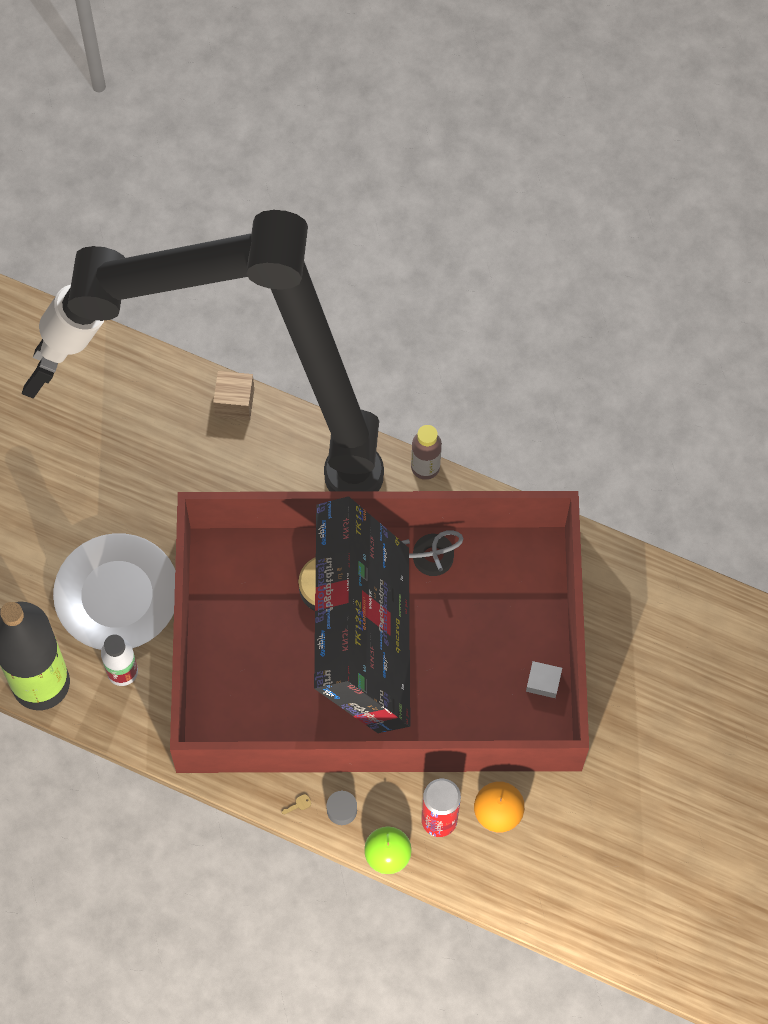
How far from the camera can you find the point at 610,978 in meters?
3.293

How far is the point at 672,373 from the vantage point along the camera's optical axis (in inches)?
179.79

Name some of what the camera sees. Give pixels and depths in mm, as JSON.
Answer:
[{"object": "bottle", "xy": [119, 660], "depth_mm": 3365}, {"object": "block", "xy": [544, 679], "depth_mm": 3436}]

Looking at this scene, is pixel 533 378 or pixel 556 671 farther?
pixel 533 378

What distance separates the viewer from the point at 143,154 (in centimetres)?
474.8

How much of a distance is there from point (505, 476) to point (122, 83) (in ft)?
3.891

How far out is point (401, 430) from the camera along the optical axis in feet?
14.814

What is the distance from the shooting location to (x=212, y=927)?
162.99 inches

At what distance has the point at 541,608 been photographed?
3503 millimetres

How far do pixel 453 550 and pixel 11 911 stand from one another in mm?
1199

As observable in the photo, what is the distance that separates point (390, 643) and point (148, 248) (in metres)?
1.564

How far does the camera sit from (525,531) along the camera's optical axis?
355.0 cm

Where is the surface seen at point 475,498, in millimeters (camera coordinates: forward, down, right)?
(3445, -20, 137)

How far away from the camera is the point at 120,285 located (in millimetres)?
3056

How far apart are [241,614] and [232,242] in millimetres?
744

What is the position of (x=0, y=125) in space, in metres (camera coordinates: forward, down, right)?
(4.772, -0.801, -0.795)

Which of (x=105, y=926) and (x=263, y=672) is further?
(x=105, y=926)

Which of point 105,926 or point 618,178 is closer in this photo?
point 105,926
